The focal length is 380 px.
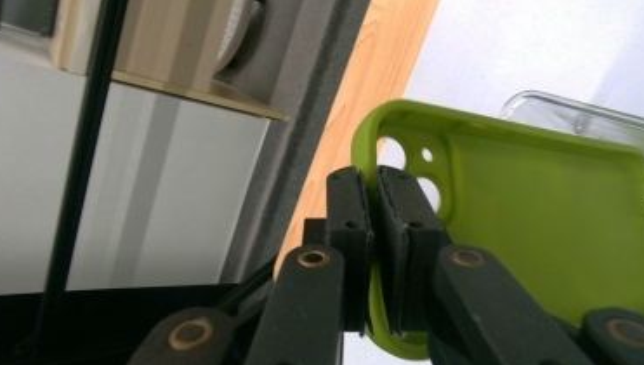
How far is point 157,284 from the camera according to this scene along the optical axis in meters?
1.425

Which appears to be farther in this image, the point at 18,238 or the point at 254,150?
the point at 254,150

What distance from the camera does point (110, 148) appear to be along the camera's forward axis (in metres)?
1.128

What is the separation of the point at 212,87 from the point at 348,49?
0.519m

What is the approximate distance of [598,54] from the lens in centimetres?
19.9

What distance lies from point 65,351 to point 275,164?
0.867 metres

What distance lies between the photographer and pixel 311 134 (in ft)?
4.461

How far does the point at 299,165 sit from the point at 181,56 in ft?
1.759

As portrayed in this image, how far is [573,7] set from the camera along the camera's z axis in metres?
0.210

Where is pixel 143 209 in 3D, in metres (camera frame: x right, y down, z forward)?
(-0.601, 0.090, 1.271)

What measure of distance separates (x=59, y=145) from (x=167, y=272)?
0.604 meters

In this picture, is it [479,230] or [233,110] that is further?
[233,110]

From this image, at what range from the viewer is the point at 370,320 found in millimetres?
86

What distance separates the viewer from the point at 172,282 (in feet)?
4.812

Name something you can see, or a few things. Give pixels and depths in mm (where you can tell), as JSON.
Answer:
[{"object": "tray", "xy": [594, 124]}, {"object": "green case", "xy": [533, 204], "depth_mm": 133}]

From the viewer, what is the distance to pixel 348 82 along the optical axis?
0.370 m

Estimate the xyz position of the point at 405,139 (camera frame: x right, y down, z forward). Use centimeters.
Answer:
(2.6, -1.3, 11.8)

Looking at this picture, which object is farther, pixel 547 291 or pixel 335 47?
pixel 335 47
